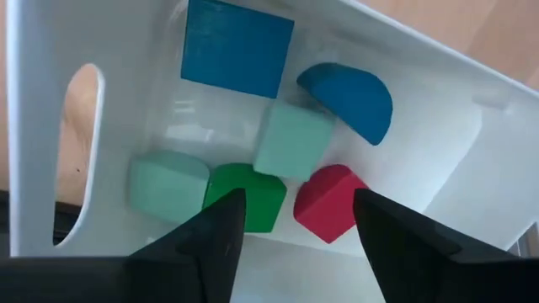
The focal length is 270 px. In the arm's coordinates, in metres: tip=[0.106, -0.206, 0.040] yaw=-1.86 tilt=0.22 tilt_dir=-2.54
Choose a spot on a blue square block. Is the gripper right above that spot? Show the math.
Blue square block: pixel (237, 36)
Going straight down, the gripper lands at: (282, 167)
Gap right in the image: about -0.019 m
Gap up in the image: about 0.059 m
Image right, in the arm's axes = (cos(yaw), sin(yaw)) = (cos(-1.86), sin(-1.86)) = (-0.285, -0.958)
Image up, in the arm's axes = (-sin(yaw), cos(yaw)) = (0.958, -0.285)
Move = gap right * image right + gap up * image up = -0.019 * (-0.285, -0.958) + 0.059 * (0.958, -0.285) = (0.062, 0.001) m
New position = tip + move = (0.106, -0.206) + (0.062, 0.001) = (0.168, -0.205) m
Distance to move = sqrt(0.062^2 + 0.001^2) = 0.062 m
Lined up (within 0.02 m)? 0.062 >= 0.02, so no
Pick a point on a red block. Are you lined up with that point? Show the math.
Red block: pixel (324, 198)
Going straight down, the gripper lands at: (282, 167)
Gap right in the image: about 0.021 m
Gap up in the image: about -0.017 m
Image right, in the arm's axes = (cos(yaw), sin(yaw)) = (cos(-1.86), sin(-1.86)) = (-0.285, -0.958)
Image up, in the arm's axes = (-sin(yaw), cos(yaw)) = (0.958, -0.285)
Move = gap right * image right + gap up * image up = 0.021 * (-0.285, -0.958) + (-0.017) * (0.958, -0.285) = (-0.022, -0.015) m
New position = tip + move = (0.106, -0.206) + (-0.022, -0.015) = (0.084, -0.221) m
Distance to move = sqrt((-0.022)^2 + (-0.015)^2) = 0.027 m
Lined up (within 0.02 m)? 0.027 >= 0.02, so no
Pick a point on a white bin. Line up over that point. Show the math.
White bin: pixel (451, 164)
Going straight down, the gripper lands at: (282, 167)
Gap right in the image: about 0.112 m
Gap up in the image: about -0.018 m
Image right, in the arm's axes = (cos(yaw), sin(yaw)) = (cos(-1.86), sin(-1.86)) = (-0.285, -0.958)
Image up, in the arm's axes = (-sin(yaw), cos(yaw)) = (0.958, -0.285)
Move = gap right * image right + gap up * image up = 0.112 * (-0.285, -0.958) + (-0.018) * (0.958, -0.285) = (-0.049, -0.102) m
New position = tip + move = (0.106, -0.206) + (-0.049, -0.102) = (0.057, -0.308) m
Distance to move = sqrt((-0.049)^2 + (-0.102)^2) = 0.113 m
Lined up before the move (within 0.02 m)? 0.113 >= 0.02, so no
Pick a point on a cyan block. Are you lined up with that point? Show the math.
Cyan block: pixel (169, 175)
Going straight down, the gripper lands at: (282, 167)
Gap right in the image: about -0.054 m
Gap up in the image: about -0.001 m
Image right, in the arm's axes = (cos(yaw), sin(yaw)) = (cos(-1.86), sin(-1.86)) = (-0.285, -0.958)
Image up, in the arm's axes = (-sin(yaw), cos(yaw)) = (0.958, -0.285)
Move = gap right * image right + gap up * image up = -0.054 * (-0.285, -0.958) + (-0.001) * (0.958, -0.285) = (0.014, 0.052) m
New position = tip + move = (0.106, -0.206) + (0.014, 0.052) = (0.120, -0.154) m
Distance to move = sqrt(0.014^2 + 0.052^2) = 0.054 m
Lined up (within 0.02 m)? 0.054 >= 0.02, so no
